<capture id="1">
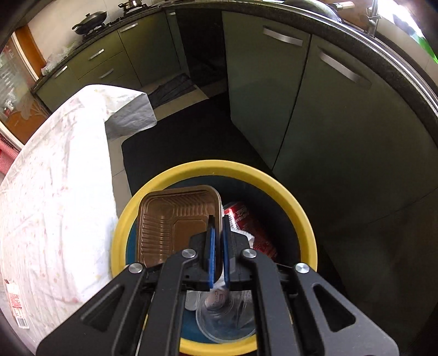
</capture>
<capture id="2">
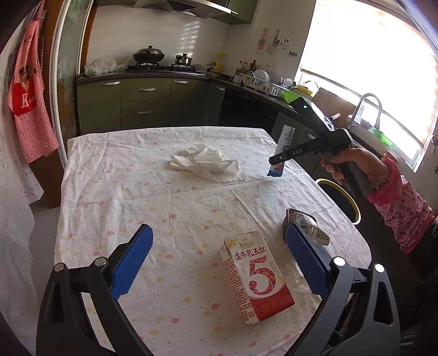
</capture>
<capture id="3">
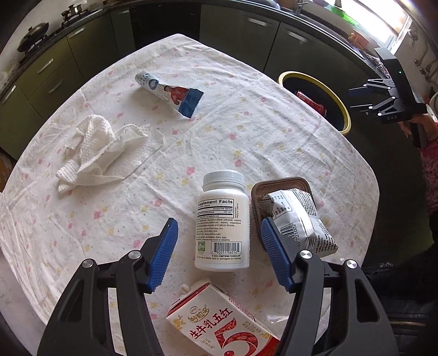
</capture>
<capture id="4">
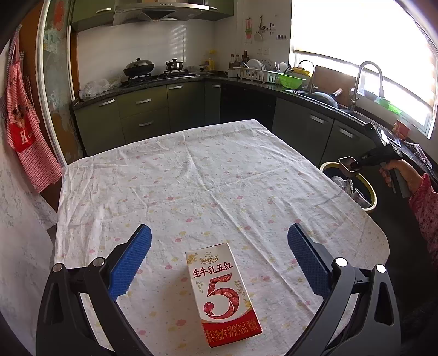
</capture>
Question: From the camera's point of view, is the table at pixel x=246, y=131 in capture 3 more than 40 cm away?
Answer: No

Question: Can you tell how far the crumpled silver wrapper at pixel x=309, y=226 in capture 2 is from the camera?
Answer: Around 21.4 cm

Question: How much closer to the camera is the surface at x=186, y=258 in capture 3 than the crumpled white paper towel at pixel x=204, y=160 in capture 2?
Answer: 20.2 cm

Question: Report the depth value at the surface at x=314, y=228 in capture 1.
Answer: Around 65.3 cm

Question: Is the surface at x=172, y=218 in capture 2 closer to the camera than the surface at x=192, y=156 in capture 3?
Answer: No

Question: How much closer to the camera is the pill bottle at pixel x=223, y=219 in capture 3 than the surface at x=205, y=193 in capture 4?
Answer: 17.5 cm

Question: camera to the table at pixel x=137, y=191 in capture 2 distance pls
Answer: Around 26.4 cm

